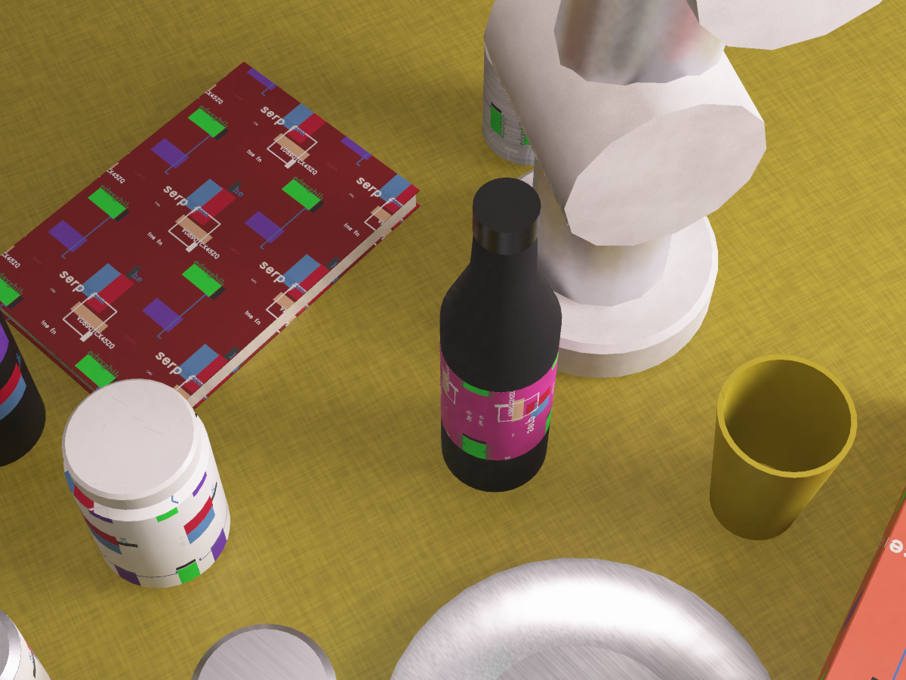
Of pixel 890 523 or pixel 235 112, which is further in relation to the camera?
pixel 235 112

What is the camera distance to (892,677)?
2.465 ft

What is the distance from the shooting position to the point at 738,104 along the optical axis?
735 millimetres

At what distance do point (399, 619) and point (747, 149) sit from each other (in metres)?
0.304

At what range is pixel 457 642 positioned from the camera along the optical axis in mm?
815

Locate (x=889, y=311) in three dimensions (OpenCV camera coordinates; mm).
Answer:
(260, -17, 933)

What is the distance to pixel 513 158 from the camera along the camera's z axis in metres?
0.978

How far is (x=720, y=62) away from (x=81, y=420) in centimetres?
35.6

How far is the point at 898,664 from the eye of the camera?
75.5 cm

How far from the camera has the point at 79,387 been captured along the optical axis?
2.972 ft

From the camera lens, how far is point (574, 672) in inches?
32.08

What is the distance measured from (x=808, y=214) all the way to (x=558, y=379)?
0.197 m

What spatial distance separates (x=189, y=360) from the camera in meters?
0.896

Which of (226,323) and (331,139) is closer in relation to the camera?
(226,323)

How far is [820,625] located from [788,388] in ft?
0.421

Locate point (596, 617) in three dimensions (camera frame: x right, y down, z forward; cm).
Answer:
(7.6, 14.6, 82.5)

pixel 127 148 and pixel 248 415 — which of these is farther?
pixel 127 148
